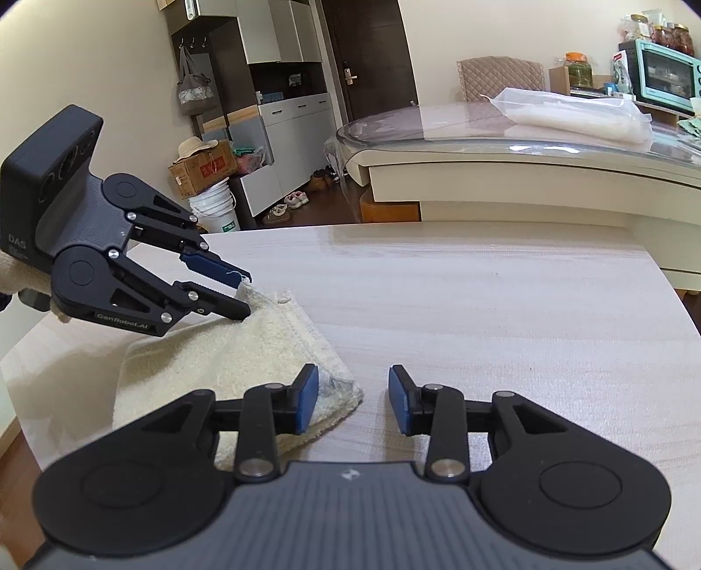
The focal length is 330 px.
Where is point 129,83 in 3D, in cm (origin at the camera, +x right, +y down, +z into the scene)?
(-142.5, -137.9, 138.5)

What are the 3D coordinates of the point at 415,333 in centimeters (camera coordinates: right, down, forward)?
(4.1, 2.2, 20.5)

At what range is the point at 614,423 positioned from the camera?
0.114 metres

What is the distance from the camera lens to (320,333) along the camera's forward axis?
217 millimetres

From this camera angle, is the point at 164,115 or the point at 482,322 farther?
the point at 164,115

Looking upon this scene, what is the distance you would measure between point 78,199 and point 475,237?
0.337m

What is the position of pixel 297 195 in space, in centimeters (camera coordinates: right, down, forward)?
(-43.2, -82.8, 253.7)

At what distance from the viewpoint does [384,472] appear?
5.3 centimetres

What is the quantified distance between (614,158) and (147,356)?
43.2 cm

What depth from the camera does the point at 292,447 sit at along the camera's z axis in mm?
151

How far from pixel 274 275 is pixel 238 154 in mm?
2249

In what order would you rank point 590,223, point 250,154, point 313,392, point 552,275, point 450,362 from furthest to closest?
point 250,154
point 590,223
point 552,275
point 450,362
point 313,392

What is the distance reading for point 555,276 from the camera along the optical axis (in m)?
0.220

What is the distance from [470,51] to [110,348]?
1795 mm

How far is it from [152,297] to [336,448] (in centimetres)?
14.8

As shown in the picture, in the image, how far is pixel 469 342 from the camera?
0.617ft

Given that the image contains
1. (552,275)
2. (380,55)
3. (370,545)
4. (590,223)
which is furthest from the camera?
(380,55)

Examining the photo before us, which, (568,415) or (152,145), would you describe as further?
(152,145)

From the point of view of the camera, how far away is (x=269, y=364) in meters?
0.185

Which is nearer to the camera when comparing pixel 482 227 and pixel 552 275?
pixel 552 275

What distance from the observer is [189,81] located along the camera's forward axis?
1.716 meters

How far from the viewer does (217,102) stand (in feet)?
6.685

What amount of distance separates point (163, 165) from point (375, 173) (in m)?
2.097
